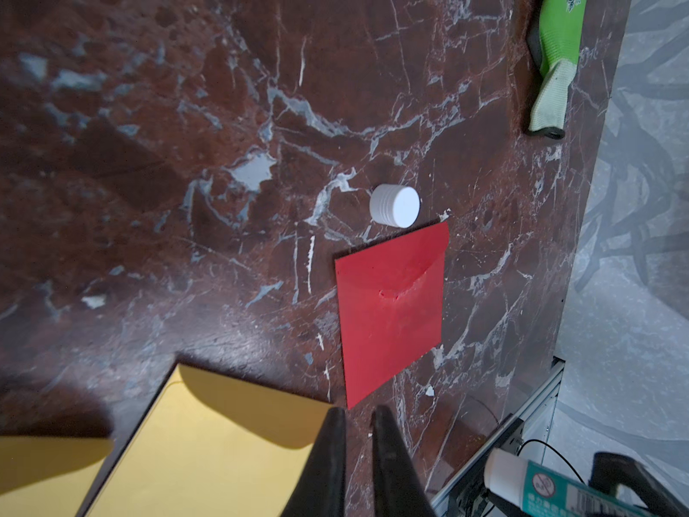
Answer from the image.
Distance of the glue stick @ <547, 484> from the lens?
14.3 cm.
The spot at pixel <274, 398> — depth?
16.3 cm.
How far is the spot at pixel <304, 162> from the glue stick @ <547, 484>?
19.9 cm.
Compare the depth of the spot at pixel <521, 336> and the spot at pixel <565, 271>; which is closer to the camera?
The spot at pixel <521, 336>.
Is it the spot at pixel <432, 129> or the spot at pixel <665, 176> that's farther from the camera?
The spot at pixel <665, 176>.
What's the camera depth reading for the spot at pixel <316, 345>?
18.3 cm.
